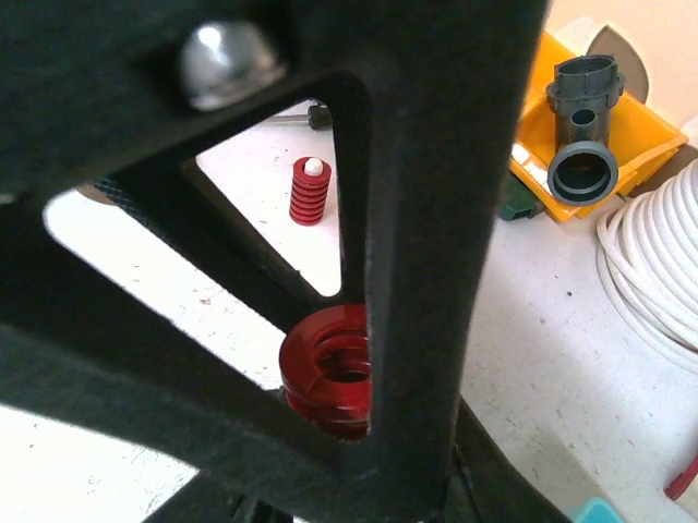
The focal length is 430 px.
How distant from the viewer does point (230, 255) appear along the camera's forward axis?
10.8 cm

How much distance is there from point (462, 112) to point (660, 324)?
42.7 cm

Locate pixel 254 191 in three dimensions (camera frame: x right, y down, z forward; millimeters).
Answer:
(-83, -62, 384)

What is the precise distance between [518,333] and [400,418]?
33.1 cm

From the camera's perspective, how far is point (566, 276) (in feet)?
1.315

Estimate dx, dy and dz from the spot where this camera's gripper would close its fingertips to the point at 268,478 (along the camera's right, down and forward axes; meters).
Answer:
(-0.011, -0.004, -0.040)

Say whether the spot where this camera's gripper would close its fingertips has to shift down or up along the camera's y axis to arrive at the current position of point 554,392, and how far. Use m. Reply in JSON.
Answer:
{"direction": "down", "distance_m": 0.071}

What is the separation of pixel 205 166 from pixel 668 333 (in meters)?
0.440

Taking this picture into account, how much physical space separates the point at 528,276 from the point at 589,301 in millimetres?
61

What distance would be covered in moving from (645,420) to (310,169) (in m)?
0.328

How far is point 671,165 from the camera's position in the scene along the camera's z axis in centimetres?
45.5

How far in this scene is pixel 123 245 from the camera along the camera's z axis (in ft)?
1.072

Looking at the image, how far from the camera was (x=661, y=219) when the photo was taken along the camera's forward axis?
0.362m

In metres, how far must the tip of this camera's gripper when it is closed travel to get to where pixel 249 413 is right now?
0.046

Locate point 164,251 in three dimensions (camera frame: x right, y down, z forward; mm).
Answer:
(-142, -7, 331)

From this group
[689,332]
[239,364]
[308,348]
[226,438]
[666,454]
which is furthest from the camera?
[689,332]

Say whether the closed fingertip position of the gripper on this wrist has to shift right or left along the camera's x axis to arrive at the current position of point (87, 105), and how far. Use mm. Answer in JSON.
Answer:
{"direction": "left", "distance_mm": 22}

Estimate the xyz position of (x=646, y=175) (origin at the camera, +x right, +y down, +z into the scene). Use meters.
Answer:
(0.321, -0.090, 0.448)

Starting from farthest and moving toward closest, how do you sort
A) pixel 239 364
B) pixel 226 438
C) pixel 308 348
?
pixel 239 364 → pixel 308 348 → pixel 226 438

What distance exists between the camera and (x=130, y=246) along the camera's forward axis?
0.327m

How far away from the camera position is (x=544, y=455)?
298 mm

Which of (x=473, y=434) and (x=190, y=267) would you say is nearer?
(x=473, y=434)

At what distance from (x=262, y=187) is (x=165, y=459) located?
0.764 feet

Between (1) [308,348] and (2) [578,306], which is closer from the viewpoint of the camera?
(1) [308,348]

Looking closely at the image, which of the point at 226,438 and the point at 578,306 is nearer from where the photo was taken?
the point at 226,438

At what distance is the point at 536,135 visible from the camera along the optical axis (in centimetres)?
46.1

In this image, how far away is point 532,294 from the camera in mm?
380
